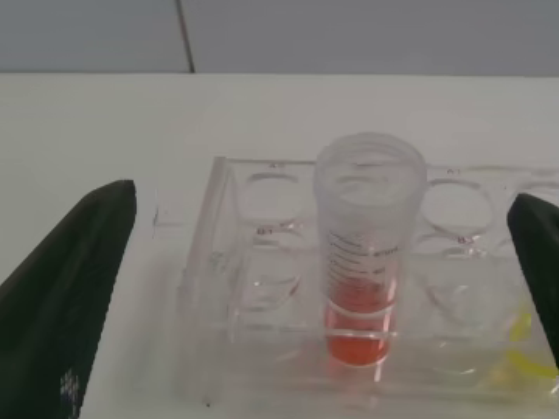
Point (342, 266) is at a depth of 7.1 inches.
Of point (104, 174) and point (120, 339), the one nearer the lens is point (120, 339).
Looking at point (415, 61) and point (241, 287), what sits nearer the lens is point (241, 287).
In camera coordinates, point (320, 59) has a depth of 15.0 inches.
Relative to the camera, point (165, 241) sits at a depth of 11.4 inches.
